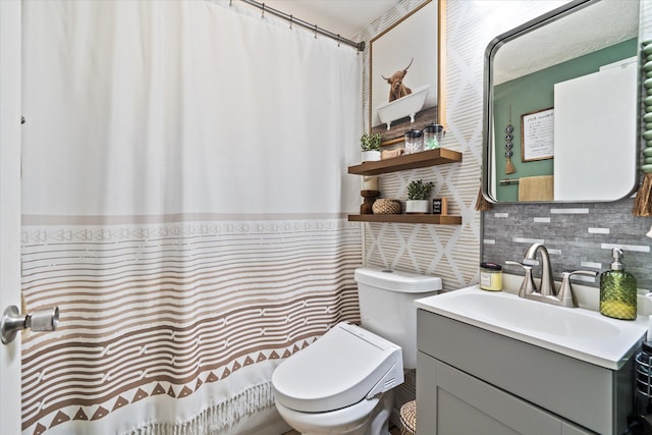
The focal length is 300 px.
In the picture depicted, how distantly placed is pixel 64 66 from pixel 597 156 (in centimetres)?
181

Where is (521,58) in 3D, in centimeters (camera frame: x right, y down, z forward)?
(73, -60, 112)

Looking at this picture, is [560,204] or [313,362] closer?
[560,204]

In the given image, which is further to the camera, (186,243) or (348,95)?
(348,95)

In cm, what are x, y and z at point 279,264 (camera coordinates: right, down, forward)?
(-24, 24, 153)

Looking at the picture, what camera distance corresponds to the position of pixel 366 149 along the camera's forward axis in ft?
5.48

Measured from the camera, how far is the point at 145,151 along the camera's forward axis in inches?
46.6

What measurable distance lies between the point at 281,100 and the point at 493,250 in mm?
1209

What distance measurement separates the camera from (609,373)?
61 centimetres

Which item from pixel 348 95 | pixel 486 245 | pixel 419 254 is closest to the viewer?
pixel 486 245

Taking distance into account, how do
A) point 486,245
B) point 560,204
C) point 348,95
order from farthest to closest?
1. point 348,95
2. point 486,245
3. point 560,204

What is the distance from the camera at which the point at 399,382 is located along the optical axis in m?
1.27

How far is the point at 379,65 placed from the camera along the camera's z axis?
1.72 m

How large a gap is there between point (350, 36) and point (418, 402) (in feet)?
6.59

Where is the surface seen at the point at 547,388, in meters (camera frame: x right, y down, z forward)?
(0.51, 0.40, 0.69)

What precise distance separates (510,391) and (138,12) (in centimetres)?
178

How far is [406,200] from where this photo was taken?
1572 mm

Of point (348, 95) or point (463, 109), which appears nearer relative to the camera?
point (463, 109)

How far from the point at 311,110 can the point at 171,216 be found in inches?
35.5

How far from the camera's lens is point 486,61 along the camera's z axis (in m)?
1.21

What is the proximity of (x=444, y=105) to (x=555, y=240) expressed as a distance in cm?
74

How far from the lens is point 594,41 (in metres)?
0.95

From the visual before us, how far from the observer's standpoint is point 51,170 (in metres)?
1.04
